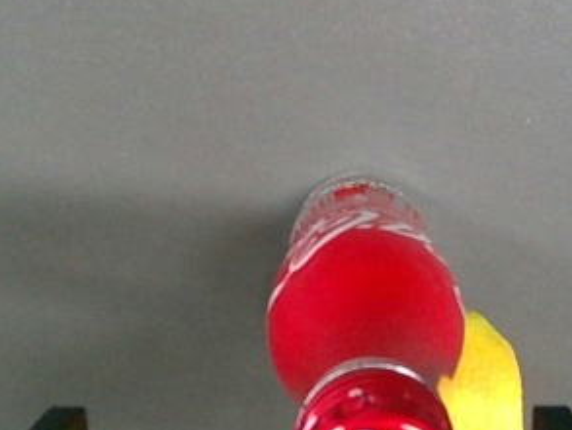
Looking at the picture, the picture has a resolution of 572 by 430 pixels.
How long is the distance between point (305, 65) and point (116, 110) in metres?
0.074

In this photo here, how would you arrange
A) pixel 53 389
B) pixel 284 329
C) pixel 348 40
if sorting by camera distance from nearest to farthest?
pixel 284 329
pixel 348 40
pixel 53 389

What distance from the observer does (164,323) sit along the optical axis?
30.7cm

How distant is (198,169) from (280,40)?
0.059 metres

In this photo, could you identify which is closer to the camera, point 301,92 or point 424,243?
point 424,243

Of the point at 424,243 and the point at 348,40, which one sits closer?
the point at 424,243

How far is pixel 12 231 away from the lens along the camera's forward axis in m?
0.304

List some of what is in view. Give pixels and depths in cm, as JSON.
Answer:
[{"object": "coke bottle", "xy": [369, 319], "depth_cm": 15.3}]

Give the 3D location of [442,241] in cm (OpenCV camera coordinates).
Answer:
(6.1, 1.0, 29.2)

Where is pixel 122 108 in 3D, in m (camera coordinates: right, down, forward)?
(-0.062, -0.041, 0.291)

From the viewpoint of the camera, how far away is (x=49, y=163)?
29.8 centimetres

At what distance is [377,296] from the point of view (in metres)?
0.159

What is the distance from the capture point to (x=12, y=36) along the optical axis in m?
0.289

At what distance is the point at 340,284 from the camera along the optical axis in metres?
0.166

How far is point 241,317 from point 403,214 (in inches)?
3.91

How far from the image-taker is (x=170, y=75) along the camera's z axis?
0.943 feet

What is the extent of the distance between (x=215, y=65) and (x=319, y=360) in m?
0.162

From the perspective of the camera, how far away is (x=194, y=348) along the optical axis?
30.8 centimetres
